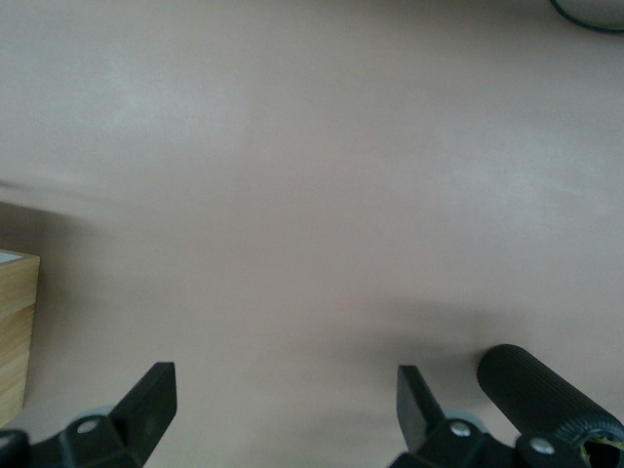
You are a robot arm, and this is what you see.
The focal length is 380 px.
How much distance separates the camera from the point at (576, 164)? Answer: about 0.552 metres
what is distance of the point at (493, 79) to the camera Answer: about 0.535 metres
Distance of the point at (554, 212) from the lens? Answer: about 0.561 metres
How far away does the point at (543, 272) sit from the point where this was shot? Answer: about 0.572 metres
If I'm looking through this camera, how far away is the point at (507, 350)? Answer: about 0.559 metres
Which is more close to camera, the point at (420, 400) or the point at (153, 213)? Answer: the point at (420, 400)
What is the true 3D distance from the point at (554, 212) to the point at (493, 79)? Answer: about 0.216 metres
